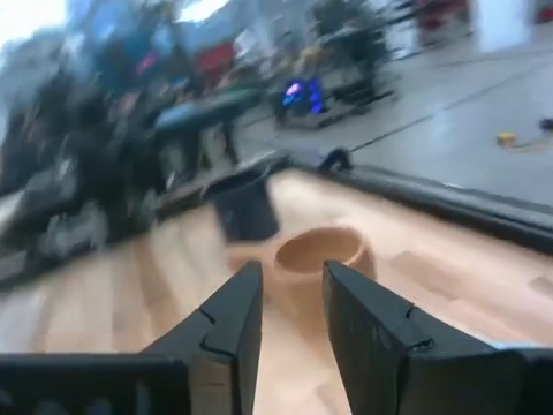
**Question:** Find the depth of the surface at x=297, y=188.
**Answer:** 27.4 inches

**Question:** Find the depth of the surface at x=421, y=284.
**Answer:** 14.4 inches

**Question:** Find the depth of the surface at x=502, y=212.
**Answer:** 16.1 inches

**Question:** Find the depth of the surface at x=264, y=353.
**Answer:** 13.3 inches

**Question:** Find the depth of the surface at x=125, y=46.
**Answer:** 40.0 inches

**Question:** Find the depth of the surface at x=101, y=336.
**Answer:** 17.1 inches

**Question:** Depth estimate for the surface at x=203, y=346, please.
**Answer:** 2.3 inches

